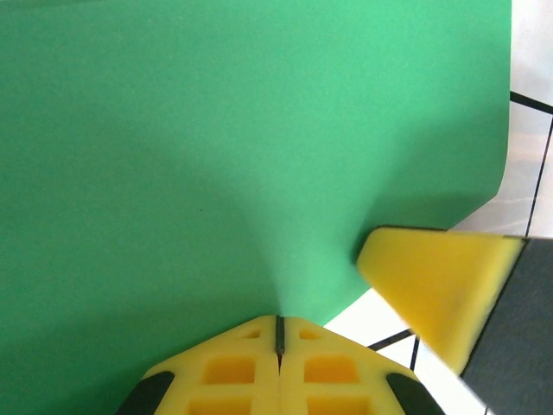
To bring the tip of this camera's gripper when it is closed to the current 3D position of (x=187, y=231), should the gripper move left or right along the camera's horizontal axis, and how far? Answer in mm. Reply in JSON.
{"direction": "left", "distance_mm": 20}

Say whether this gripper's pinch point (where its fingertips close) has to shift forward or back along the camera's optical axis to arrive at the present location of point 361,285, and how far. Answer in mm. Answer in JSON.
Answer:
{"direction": "forward", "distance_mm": 20}

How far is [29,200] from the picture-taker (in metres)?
0.055

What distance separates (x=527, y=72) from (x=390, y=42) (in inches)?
3.86

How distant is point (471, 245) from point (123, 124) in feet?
0.270

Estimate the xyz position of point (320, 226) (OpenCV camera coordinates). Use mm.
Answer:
(13, 5, 96)

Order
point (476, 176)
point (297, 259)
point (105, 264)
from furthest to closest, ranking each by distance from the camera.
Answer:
point (476, 176)
point (297, 259)
point (105, 264)

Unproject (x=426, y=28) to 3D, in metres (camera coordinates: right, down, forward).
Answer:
(0.048, -0.057, 0.106)

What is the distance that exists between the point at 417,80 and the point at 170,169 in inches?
3.37

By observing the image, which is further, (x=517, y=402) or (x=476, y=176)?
(x=476, y=176)

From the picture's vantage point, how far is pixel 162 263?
0.231 ft

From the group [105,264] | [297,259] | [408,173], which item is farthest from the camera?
[408,173]

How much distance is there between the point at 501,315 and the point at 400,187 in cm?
5.0

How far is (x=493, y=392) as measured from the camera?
0.076m

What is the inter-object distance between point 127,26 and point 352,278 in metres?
0.090

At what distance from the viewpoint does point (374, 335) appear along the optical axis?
12.5 centimetres

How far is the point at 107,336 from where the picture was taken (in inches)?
2.63

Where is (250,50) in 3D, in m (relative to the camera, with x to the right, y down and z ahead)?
(-0.005, -0.034, 0.073)

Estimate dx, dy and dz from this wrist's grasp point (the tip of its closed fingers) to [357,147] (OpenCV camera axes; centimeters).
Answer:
(2.2, -5.2, 0.5)

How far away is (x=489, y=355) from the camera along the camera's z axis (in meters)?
0.077

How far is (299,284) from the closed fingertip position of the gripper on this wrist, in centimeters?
1.4

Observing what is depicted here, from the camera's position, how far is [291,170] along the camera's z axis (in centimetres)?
8.6

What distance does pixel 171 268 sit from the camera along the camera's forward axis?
0.072 meters

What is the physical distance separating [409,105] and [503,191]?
9.0 centimetres

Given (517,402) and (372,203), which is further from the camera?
(372,203)

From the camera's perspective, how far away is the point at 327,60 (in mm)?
86

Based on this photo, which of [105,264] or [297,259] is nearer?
[105,264]
